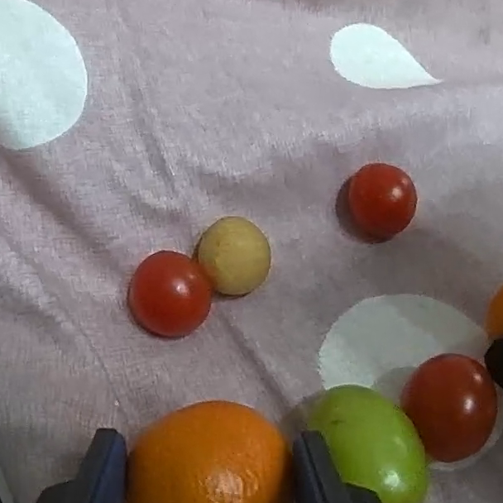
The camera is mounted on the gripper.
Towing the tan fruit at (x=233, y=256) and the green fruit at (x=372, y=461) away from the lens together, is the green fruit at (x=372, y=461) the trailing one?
Yes
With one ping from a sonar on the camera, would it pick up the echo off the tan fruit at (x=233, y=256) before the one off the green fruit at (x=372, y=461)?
No
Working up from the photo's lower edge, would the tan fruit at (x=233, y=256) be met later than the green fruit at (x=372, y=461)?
Yes
